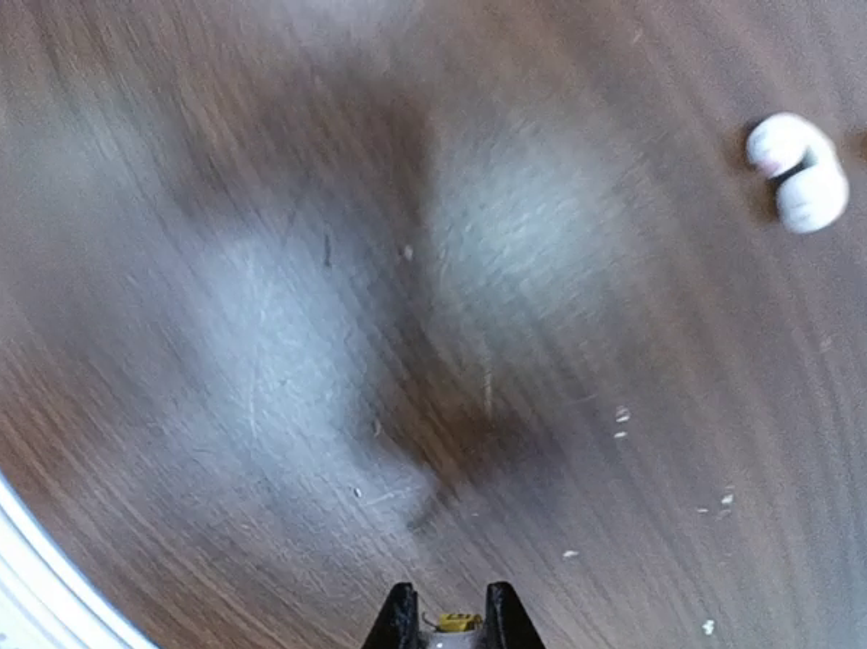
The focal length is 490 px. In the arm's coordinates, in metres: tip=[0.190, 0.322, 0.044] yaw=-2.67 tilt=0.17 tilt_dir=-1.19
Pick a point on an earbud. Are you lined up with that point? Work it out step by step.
Earbud: pixel (786, 145)
Where the gripper would land: (451, 607)
Offset right in the picture ≈ 0.081 m
Offset up in the picture ≈ 0.097 m
Picture right, in the arm's axes = (cos(yaw), sin(yaw)) = (cos(-2.67), sin(-2.67)) = (-0.891, -0.454)
Picture up, in the arm's axes = (-sin(yaw), cos(yaw)) = (0.454, -0.891)
Move = offset right * picture right + offset up * picture up = 0.081 * (-0.891, -0.454) + 0.097 * (0.454, -0.891) = (-0.028, -0.123) m
New position = tip + move = (0.190, 0.322) + (-0.028, -0.123) = (0.162, 0.199) m
Distance to move = sqrt((-0.028)^2 + (-0.123)^2) = 0.126 m
Lined up (within 0.02 m)? 0.126 >= 0.02, so no
